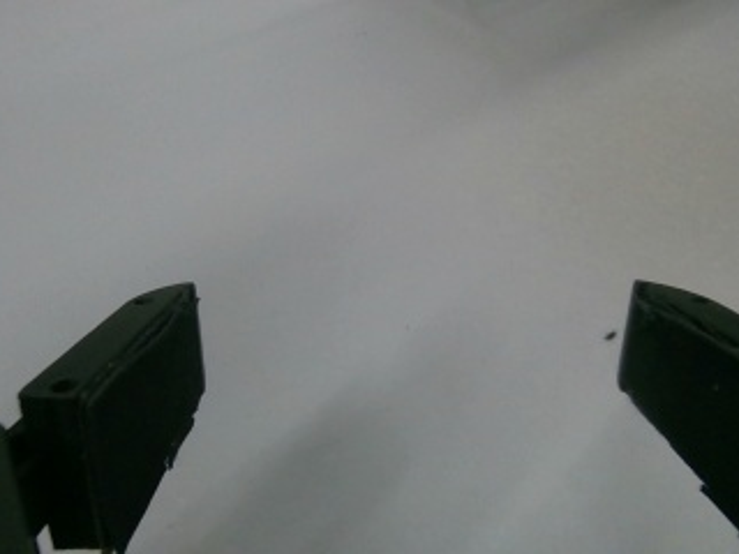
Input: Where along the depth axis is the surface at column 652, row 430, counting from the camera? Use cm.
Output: Roughly 14.8 cm
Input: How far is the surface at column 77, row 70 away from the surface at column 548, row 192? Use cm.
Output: Roughly 23.4 cm
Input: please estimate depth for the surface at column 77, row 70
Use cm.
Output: Roughly 24.7 cm
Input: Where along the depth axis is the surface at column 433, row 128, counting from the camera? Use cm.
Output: Roughly 23.3 cm
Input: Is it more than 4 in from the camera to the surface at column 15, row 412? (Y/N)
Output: Y
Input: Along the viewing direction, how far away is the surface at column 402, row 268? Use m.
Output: Roughly 0.181 m
